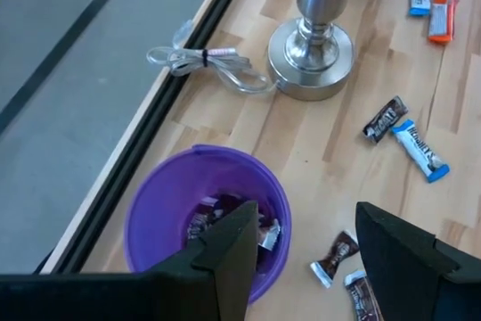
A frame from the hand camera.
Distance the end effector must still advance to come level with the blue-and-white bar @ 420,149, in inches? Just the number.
11.0
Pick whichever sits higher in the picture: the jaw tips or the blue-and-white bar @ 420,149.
The blue-and-white bar @ 420,149.
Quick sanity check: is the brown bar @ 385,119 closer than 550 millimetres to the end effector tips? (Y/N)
Y.
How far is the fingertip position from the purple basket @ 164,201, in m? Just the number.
0.232
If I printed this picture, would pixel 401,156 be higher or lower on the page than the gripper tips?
Higher.
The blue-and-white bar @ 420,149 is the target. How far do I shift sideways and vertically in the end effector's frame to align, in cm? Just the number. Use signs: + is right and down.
[+17.9, +6.1]
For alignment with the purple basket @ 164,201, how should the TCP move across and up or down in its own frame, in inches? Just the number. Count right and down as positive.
[-5.2, +3.3]
